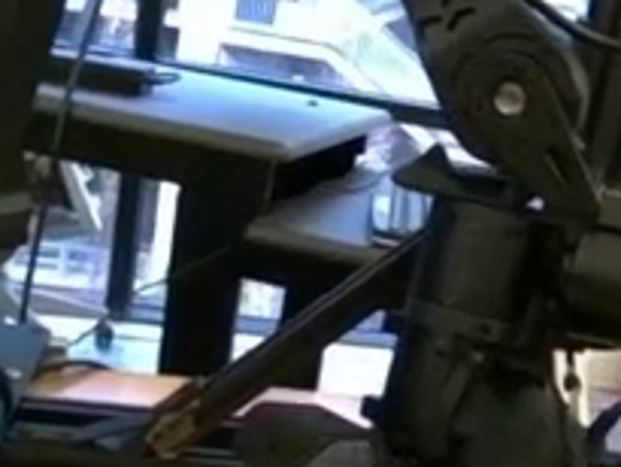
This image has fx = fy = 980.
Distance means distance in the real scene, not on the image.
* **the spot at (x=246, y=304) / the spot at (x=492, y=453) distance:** 0.743 m.
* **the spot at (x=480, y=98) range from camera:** 0.409 m.
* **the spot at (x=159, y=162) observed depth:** 1.120 m.
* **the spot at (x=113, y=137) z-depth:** 1.113 m.
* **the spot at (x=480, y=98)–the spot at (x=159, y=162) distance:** 0.749 m.
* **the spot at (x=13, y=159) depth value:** 0.533 m.
